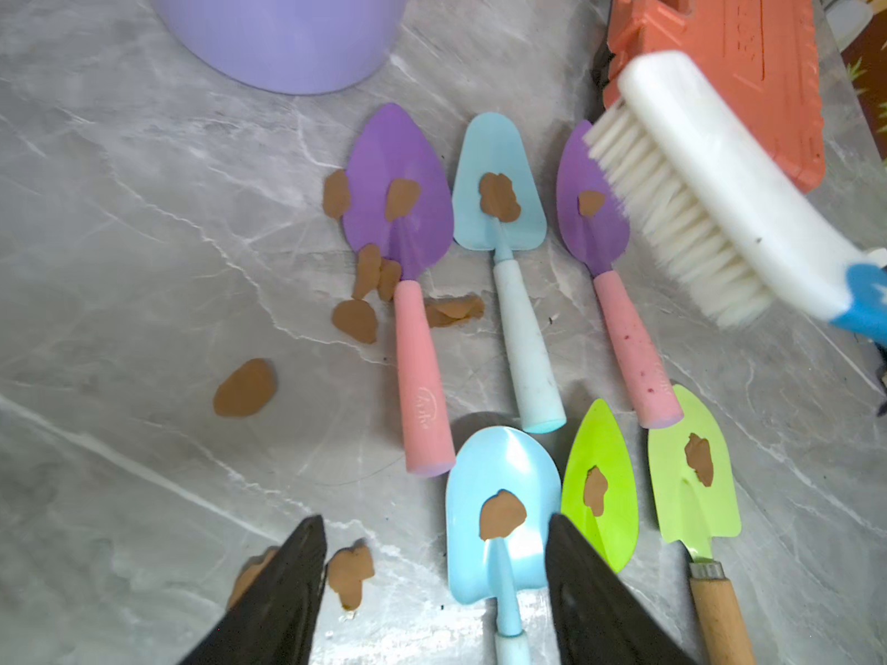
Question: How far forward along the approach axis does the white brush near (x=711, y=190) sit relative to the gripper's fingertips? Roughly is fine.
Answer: The white brush near (x=711, y=190): 5cm.

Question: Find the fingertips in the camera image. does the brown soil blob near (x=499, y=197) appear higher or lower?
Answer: In the camera image, the brown soil blob near (x=499, y=197) appears higher than the fingertips.

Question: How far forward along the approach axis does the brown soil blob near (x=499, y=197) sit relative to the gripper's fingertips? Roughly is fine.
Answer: The brown soil blob near (x=499, y=197): 21cm.

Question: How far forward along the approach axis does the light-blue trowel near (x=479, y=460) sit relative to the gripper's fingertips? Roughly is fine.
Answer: The light-blue trowel near (x=479, y=460): 10cm.

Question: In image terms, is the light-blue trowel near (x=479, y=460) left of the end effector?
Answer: Nope

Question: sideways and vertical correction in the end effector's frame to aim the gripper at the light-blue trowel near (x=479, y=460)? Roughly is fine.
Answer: It's 3cm right and 7cm down.

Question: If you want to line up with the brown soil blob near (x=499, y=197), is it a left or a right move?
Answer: I'd say right.

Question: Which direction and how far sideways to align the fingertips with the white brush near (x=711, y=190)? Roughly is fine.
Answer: Looks like 8cm right.

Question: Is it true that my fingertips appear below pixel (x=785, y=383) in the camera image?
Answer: Yep.

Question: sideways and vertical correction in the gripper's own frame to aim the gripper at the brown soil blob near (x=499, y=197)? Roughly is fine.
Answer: You'd move 5cm right and 5cm up.

